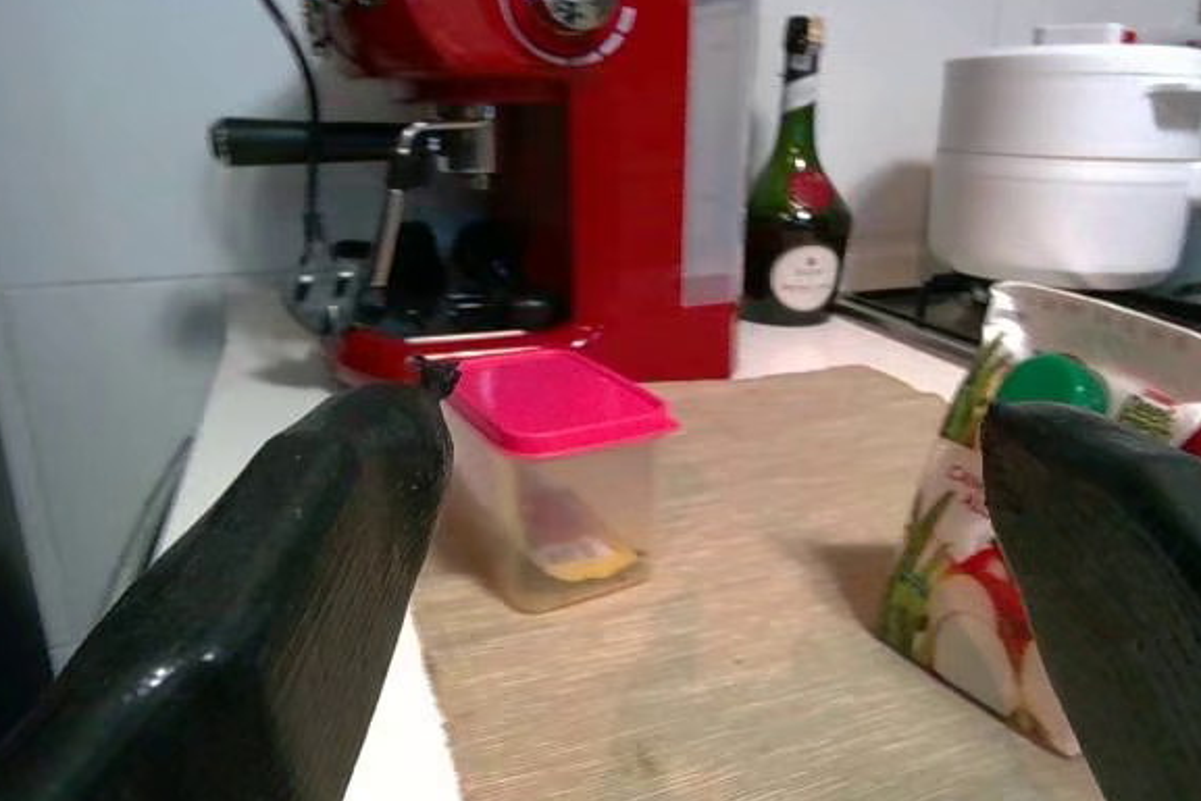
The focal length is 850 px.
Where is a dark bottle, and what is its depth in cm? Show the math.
Pixel: (796, 209)
Endpoints: (792, 323), (811, 17)
Apparent size = √((811 - 792)² + (323 - 17)²) = 307 px
True size ≈ 23.6 cm
Depth = focal length × true size / apparent size = 850 × 23.6 / 307 = 65.3 cm
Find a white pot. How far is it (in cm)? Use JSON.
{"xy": [1064, 100], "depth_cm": 59.1}
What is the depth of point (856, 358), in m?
0.603
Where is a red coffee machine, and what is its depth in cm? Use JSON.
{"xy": [565, 36], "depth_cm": 44.9}
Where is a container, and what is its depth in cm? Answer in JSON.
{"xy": [556, 433], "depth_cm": 27.1}
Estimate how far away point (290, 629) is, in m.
0.060
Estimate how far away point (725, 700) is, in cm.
24.4
